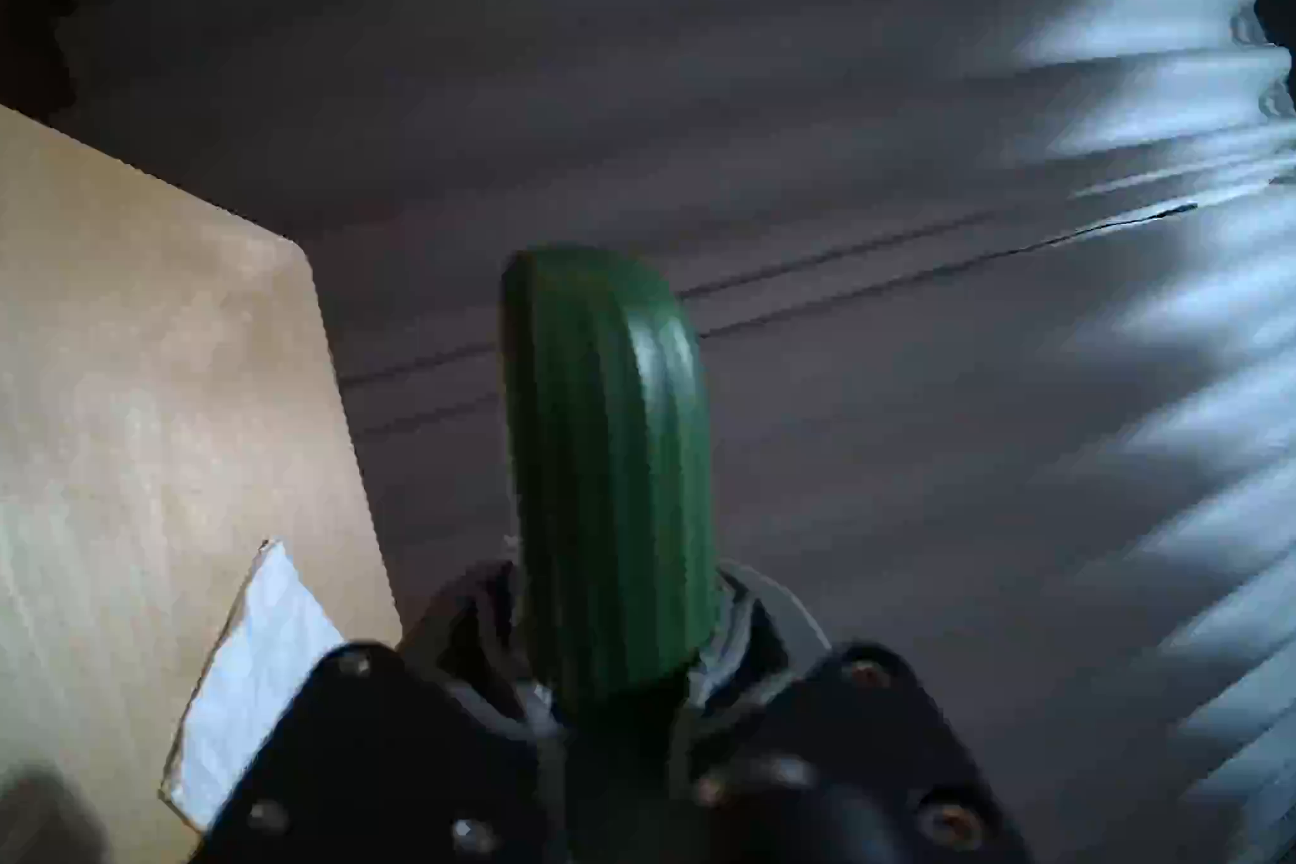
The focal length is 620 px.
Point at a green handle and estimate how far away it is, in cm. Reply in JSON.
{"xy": [601, 356], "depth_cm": 8.0}
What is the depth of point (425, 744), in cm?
6.6
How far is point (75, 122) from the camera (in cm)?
101.8
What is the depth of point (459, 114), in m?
1.047
